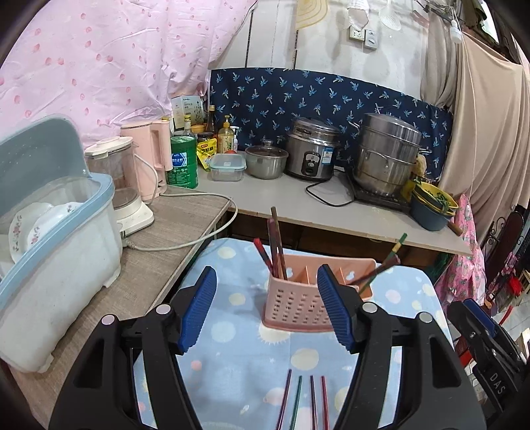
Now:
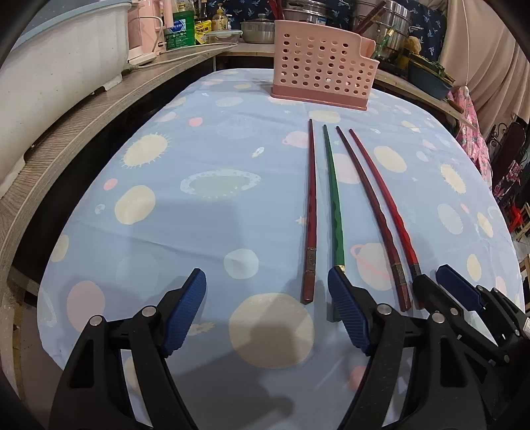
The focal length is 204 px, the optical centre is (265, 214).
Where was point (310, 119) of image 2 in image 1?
[290, 370]
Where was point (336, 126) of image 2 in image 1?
[311, 375]
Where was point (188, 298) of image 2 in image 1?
on the gripper
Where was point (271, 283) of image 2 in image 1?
out of view
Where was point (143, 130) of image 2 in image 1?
hidden
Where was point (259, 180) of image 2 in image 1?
out of view
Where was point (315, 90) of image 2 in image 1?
[303, 325]
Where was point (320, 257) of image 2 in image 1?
out of view
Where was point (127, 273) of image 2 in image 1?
out of view
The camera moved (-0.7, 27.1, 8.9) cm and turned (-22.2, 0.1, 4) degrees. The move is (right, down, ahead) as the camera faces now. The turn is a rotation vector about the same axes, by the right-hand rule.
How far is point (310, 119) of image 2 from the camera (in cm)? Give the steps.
Match in image 1: (290, 370)
Lens distortion: too large to triangulate
Estimated depth ≈ 25.9 cm
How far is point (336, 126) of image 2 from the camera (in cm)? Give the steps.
Match in image 1: (311, 375)
Lens distortion: too large to triangulate
Estimated depth ≈ 25.7 cm
